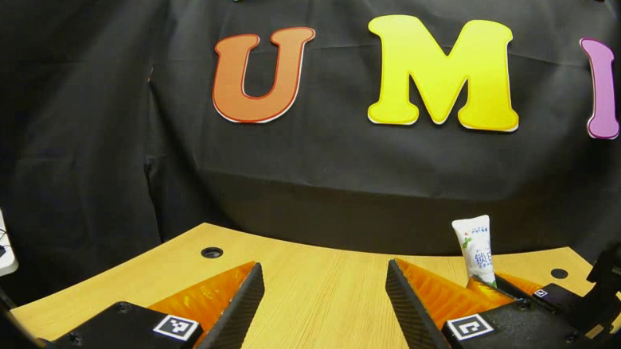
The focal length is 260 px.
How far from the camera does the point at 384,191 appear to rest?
0.523 metres

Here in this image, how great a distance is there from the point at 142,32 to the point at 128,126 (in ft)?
1.066

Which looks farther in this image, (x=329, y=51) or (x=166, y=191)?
(x=166, y=191)

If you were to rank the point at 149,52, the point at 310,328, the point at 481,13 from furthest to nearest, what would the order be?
the point at 149,52
the point at 481,13
the point at 310,328

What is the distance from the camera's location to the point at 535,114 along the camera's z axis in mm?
401

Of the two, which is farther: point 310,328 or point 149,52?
point 149,52

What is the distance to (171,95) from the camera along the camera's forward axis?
61.2cm

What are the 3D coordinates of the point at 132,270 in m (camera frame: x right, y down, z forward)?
(-0.354, 0.219, 0.378)

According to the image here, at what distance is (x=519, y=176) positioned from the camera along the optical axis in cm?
43.4

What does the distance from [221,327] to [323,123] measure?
51.3 centimetres

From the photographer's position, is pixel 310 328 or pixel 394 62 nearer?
pixel 310 328

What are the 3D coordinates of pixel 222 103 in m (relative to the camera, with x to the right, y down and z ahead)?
(-0.230, -0.203, 0.608)

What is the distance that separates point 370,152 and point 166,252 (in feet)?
1.692

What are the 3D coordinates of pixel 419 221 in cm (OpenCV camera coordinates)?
(23.5, 11.9, 50.9)

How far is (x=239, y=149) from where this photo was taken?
60.5 cm

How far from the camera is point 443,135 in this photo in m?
0.481

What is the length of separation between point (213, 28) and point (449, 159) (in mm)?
750

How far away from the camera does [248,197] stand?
614 millimetres

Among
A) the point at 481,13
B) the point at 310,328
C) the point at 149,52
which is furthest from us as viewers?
the point at 149,52

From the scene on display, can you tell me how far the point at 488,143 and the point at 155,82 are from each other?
0.894m

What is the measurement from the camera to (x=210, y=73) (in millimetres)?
613

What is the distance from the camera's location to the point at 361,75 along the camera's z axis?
51.4 cm
